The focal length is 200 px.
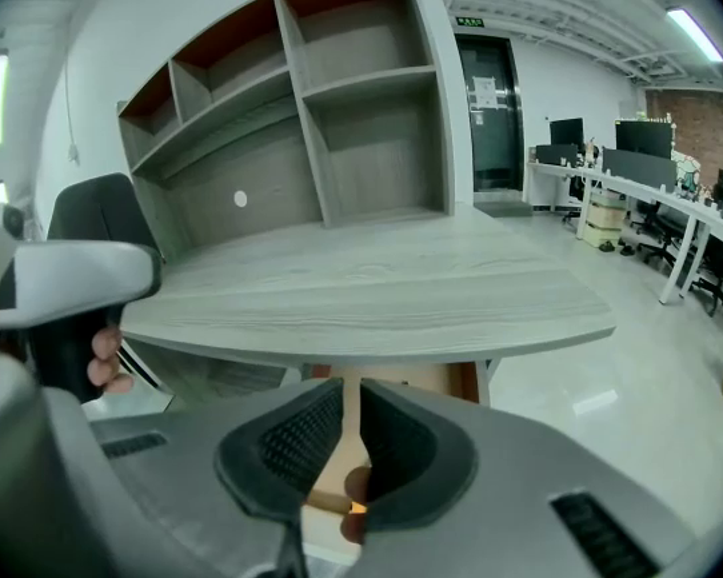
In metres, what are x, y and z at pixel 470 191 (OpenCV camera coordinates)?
(0.276, -0.243, 0.446)

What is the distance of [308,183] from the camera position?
0.481 m

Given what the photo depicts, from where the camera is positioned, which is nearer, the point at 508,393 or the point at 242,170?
the point at 242,170

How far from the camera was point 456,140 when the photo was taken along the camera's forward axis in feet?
1.241

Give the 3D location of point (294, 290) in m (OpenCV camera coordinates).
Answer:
(-0.076, 0.002, 0.219)

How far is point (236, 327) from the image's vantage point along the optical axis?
175mm

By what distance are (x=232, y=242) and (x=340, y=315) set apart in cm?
54.5

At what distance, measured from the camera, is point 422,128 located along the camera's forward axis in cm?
37.7

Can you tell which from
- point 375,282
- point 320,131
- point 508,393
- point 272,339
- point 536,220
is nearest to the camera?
point 272,339

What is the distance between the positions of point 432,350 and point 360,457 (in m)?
0.179

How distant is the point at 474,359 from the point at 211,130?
716mm

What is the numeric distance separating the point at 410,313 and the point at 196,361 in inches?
32.44

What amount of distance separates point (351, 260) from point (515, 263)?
19.2 centimetres

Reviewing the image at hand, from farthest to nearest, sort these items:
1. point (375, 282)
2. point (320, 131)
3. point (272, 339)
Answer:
point (320, 131) > point (375, 282) > point (272, 339)

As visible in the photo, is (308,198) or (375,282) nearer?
(375,282)

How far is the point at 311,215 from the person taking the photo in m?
0.527

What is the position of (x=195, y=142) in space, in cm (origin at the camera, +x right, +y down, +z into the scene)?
(-47.5, -42.2, 39.2)

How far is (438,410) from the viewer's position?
0.066m

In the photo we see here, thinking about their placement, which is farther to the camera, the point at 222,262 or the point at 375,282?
the point at 222,262

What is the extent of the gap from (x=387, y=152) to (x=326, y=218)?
0.222m

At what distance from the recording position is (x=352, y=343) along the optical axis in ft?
0.456

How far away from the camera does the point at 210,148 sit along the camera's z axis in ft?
1.388

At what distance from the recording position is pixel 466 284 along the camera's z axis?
17.3cm
